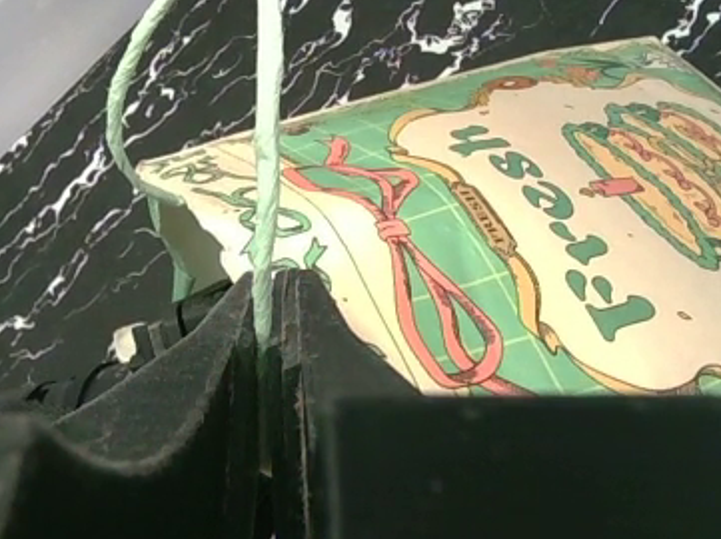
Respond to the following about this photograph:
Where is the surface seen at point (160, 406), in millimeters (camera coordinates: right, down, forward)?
(-21, 14, 82)

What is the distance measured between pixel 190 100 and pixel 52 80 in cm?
15.6

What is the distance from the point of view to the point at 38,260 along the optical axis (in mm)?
593

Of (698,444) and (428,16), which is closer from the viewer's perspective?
(698,444)

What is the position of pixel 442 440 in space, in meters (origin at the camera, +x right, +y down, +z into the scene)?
(0.004, 0.008, 0.039)

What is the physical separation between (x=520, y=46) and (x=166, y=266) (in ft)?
0.909

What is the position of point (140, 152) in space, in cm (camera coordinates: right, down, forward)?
(-17.0, -9.0, 59.3)

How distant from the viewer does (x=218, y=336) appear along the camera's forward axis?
0.346ft

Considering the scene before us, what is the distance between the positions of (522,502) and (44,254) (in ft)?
2.009

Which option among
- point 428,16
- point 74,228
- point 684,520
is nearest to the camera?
point 684,520

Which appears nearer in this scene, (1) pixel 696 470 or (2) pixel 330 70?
(1) pixel 696 470

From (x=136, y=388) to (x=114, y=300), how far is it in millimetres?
483

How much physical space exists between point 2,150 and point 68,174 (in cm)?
9.4

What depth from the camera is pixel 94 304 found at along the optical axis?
553mm

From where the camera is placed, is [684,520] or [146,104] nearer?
[684,520]

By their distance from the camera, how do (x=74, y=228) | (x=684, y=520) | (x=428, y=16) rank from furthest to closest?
(x=74, y=228), (x=428, y=16), (x=684, y=520)

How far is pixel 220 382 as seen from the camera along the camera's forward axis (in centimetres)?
9.3

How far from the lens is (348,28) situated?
21.84 inches

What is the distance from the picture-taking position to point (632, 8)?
471mm

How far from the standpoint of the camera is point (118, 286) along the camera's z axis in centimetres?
55.0

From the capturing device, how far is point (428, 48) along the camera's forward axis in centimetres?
52.0

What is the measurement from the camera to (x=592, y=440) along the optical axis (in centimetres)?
3.5

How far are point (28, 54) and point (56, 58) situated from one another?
0.023 metres
